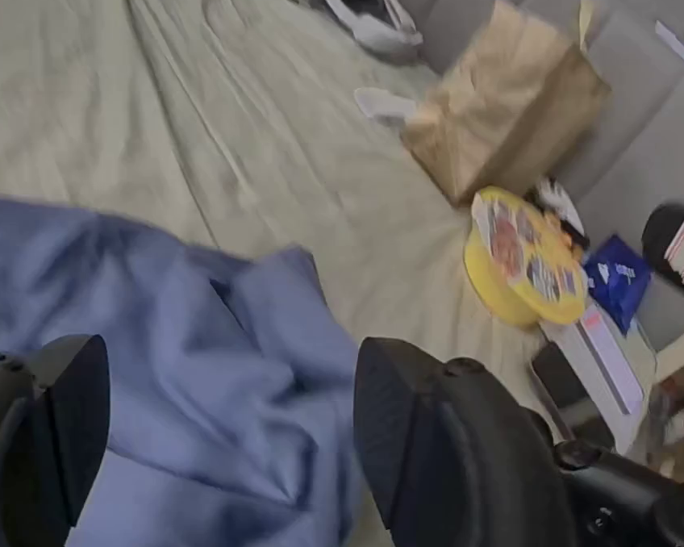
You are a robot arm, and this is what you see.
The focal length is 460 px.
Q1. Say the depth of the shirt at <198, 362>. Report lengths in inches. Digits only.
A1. 10.7

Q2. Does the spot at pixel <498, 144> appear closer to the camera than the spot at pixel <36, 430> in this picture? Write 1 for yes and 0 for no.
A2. 0

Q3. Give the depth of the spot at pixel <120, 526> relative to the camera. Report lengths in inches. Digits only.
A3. 8.1

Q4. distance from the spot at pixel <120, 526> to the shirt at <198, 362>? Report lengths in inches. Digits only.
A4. 4.3

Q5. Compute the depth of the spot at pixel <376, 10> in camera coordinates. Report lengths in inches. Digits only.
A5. 32.6

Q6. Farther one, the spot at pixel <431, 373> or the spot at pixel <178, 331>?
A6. spot at pixel <178, 331>

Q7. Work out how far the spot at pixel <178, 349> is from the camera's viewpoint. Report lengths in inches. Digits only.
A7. 10.8

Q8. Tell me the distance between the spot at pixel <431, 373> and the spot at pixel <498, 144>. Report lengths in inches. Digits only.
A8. 19.5

